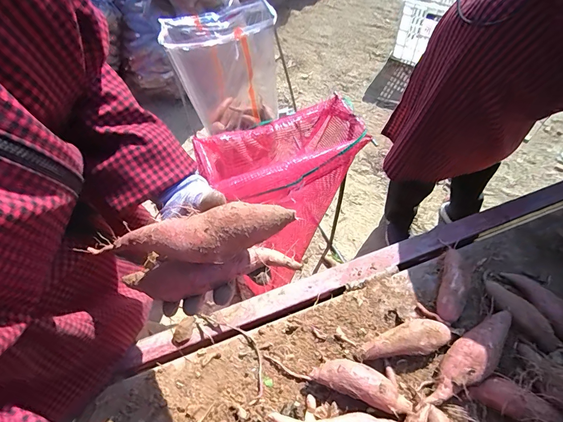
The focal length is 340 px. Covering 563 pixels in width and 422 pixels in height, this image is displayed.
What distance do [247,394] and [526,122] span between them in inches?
31.24

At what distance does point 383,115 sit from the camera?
5.751 ft

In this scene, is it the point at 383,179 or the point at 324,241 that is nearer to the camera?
the point at 324,241

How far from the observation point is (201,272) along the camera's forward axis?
33.0 cm

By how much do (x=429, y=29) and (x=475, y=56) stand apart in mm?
1170

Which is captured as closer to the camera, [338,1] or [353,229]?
[353,229]

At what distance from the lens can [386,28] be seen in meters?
2.131

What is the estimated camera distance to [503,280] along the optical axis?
1.989 ft

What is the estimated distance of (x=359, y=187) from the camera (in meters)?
1.546

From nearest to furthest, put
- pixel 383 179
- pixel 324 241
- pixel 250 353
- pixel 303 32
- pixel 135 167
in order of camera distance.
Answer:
pixel 135 167 → pixel 250 353 → pixel 324 241 → pixel 383 179 → pixel 303 32

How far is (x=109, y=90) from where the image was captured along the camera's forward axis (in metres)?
0.364

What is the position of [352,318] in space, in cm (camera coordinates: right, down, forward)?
(12.1, 18.2, 58.2)

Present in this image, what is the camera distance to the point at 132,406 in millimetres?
522

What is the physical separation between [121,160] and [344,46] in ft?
6.626

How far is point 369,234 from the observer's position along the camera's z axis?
4.575 ft

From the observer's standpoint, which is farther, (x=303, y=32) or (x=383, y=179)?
(x=303, y=32)

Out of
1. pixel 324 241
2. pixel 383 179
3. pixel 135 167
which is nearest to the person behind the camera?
pixel 135 167

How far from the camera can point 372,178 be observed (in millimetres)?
1577

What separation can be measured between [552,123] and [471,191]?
80.8 cm

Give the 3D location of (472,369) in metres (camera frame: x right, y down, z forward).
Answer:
(0.277, 0.229, 0.497)

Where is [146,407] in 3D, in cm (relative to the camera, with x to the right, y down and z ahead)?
(-20.5, 29.9, 52.2)

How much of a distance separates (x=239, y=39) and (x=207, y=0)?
28.02 inches

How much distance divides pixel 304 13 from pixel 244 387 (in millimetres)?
2287
